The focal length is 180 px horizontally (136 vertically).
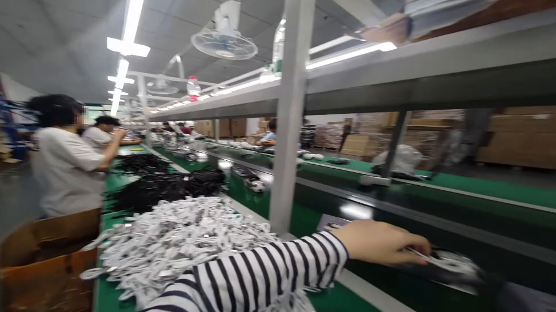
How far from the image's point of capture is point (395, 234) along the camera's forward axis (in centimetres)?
28.6

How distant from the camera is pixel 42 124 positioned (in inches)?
32.40

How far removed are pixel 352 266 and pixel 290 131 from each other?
0.375 metres

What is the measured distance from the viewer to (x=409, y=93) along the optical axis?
0.871m

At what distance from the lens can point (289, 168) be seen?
0.402 meters

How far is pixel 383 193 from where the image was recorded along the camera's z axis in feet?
3.806

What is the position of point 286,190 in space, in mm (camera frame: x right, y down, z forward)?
(17, 108, 424)

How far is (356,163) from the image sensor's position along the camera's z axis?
1.297 metres

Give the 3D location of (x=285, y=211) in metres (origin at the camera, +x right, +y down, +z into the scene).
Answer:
(0.016, 0.181, 0.448)

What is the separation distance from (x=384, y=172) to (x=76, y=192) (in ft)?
5.592

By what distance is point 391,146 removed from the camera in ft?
3.309

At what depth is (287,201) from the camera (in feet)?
1.437

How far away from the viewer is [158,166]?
42.96 inches

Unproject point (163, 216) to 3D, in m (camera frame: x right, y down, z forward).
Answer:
(-0.301, 0.213, 0.427)

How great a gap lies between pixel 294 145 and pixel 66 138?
45.62 inches
